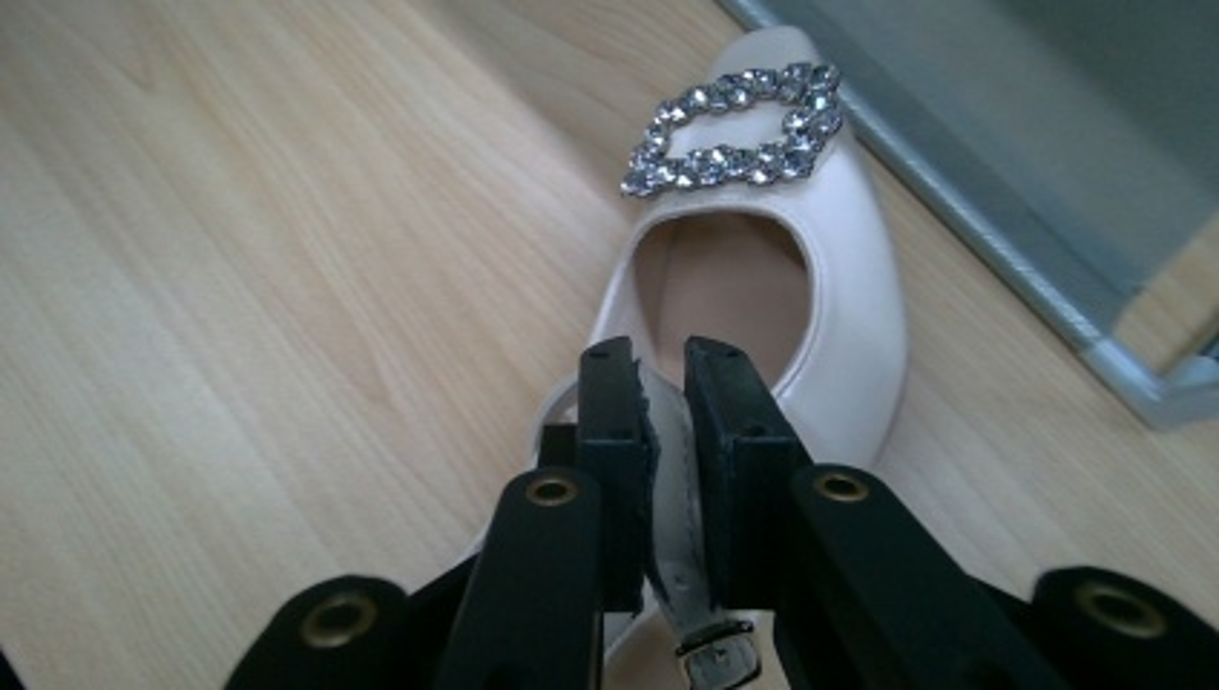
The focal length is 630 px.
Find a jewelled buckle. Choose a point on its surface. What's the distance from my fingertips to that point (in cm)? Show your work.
Where the fingertips would meet: pixel (657, 381), depth ≈ 11.2 cm
Jewelled buckle: pixel (800, 84), depth ≈ 17.6 cm
Forward = object depth − fingertip depth = 17.6 − 11.2 = 6.4 cm
Right of the fingertips ≈ 4.6 cm
Down from the fingertips ≈ -8.0 cm
Distance = √(forward² + right² + down²) = √(6.4² + 4.6² + (-8.0)²) = 11.2 cm
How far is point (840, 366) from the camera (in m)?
0.16
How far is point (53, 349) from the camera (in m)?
0.20
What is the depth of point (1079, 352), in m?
0.21
